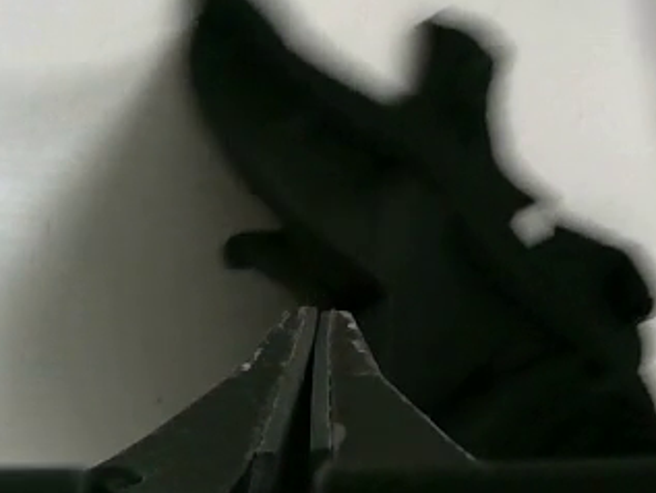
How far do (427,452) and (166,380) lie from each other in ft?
0.84

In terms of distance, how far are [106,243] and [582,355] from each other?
0.26 meters

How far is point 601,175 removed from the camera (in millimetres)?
584

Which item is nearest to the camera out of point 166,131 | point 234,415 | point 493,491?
point 493,491

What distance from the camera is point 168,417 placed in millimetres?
321

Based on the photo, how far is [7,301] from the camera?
0.947ft

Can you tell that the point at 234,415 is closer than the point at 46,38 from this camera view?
Yes

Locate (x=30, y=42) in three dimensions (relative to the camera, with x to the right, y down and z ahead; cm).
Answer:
(-11.6, -7.9, 31.3)

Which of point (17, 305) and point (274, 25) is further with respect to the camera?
point (274, 25)

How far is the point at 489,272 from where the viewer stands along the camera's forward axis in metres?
0.41

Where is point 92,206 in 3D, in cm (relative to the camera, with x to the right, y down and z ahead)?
(-9.2, -1.6, 31.7)

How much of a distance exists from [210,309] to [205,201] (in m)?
0.05

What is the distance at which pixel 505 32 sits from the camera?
0.54 m

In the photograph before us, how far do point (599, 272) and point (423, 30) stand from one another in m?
0.17

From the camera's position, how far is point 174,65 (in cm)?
35.6

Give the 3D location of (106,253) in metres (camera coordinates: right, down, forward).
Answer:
(-0.087, 0.003, 0.318)

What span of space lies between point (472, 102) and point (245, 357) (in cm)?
21.8

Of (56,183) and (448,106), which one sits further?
(448,106)

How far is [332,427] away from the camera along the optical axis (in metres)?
0.09

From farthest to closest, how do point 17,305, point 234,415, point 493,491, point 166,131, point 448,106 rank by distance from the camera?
point 448,106
point 166,131
point 17,305
point 234,415
point 493,491

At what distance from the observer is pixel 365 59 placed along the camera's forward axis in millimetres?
438

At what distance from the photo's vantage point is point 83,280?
12.17 inches
